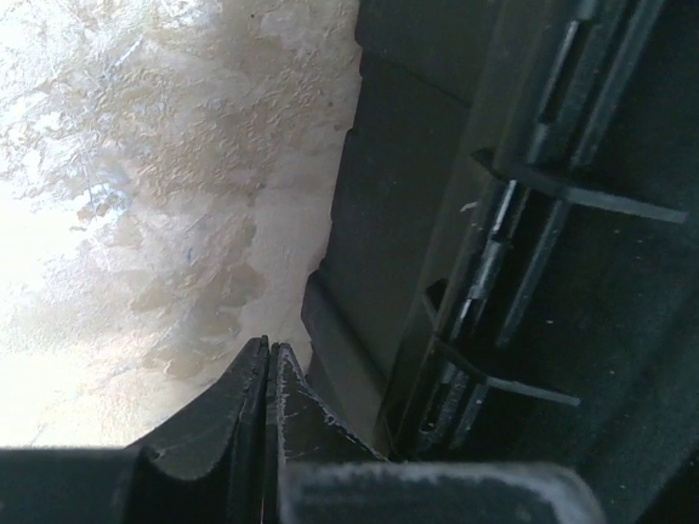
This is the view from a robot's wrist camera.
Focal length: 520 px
1. What depth would a depth sensor at the camera report for the spot at pixel x=279, y=125?
Options: 0.166 metres | 0.234 metres | 0.466 metres | 0.330 metres
0.166 metres
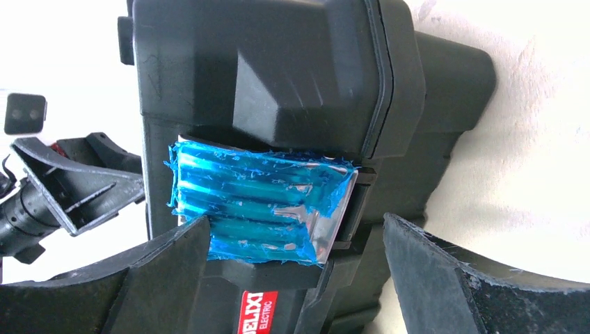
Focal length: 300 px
2. What depth would a depth sensor at the camera report for the spot at pixel x=573, y=192?
Options: 0.157 metres | 0.392 metres | 0.248 metres
0.157 metres
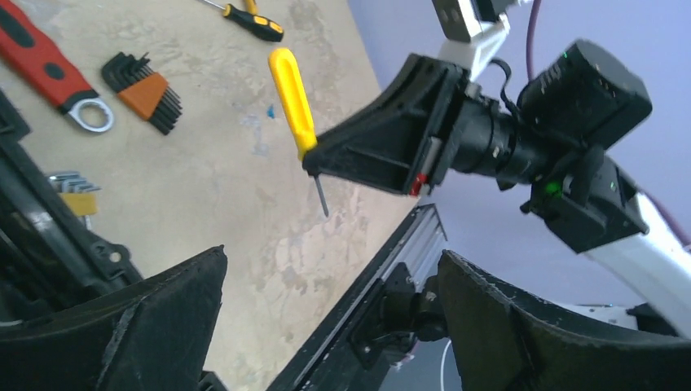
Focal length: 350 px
3. What depth would a depth sensor at the camera report for the spot at pixel x=391, y=132?
Options: 0.254 metres | 0.460 metres
0.254 metres
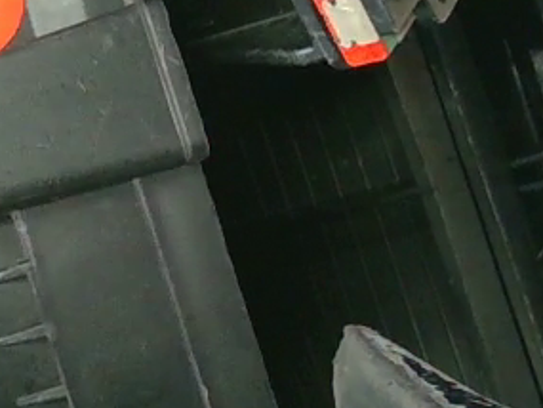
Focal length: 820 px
4. What depth would a depth sensor at the camera report for the spot at pixel x=225, y=309?
Options: 0.157 metres | 0.338 metres
0.157 metres
